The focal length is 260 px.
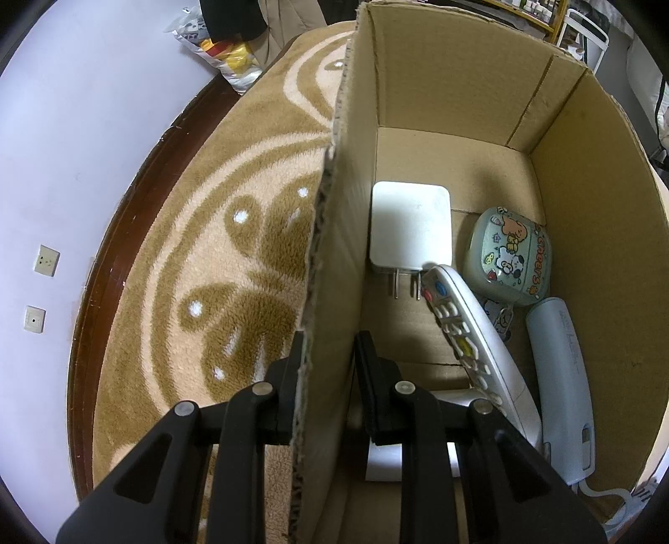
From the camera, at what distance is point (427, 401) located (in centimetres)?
6.7

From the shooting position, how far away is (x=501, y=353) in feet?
0.30

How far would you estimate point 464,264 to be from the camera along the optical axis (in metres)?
0.14

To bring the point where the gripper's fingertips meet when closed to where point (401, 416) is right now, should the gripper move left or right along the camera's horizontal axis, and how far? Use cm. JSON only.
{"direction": "right", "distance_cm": 2.1}

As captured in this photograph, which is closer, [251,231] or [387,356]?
[387,356]

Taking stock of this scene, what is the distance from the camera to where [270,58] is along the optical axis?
691 millimetres

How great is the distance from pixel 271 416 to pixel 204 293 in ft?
0.43

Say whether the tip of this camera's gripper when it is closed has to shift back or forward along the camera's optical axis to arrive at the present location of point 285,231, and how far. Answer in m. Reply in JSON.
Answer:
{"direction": "forward", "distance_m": 0.049}

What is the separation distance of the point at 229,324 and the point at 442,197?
0.16 m

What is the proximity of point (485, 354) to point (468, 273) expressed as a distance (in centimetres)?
5.2

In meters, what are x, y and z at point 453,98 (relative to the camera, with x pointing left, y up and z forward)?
(-0.082, 0.116, 0.128)

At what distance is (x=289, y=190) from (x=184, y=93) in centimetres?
99.3

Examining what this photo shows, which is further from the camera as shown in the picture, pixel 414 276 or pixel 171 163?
pixel 171 163

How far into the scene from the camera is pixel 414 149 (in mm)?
164

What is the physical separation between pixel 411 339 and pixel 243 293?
114mm

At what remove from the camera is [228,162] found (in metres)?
0.20

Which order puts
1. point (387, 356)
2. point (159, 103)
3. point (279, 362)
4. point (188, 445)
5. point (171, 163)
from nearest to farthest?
point (188, 445) → point (279, 362) → point (387, 356) → point (159, 103) → point (171, 163)

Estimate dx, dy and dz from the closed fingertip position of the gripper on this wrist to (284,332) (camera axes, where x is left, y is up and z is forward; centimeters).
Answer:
(3.0, -0.4, 3.2)

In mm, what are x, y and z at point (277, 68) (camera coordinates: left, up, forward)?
(72, 270, 256)

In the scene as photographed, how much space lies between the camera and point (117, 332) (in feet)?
0.58

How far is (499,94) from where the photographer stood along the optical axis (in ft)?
0.36

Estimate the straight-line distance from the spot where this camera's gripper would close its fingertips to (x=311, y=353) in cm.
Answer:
8.1

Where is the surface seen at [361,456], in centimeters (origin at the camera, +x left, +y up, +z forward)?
(-1.8, -10.8, 12.3)

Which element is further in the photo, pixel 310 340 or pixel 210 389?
pixel 210 389

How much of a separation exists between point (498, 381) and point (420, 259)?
0.238ft

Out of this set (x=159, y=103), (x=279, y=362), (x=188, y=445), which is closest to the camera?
(x=188, y=445)

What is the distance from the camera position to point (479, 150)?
15.8 cm
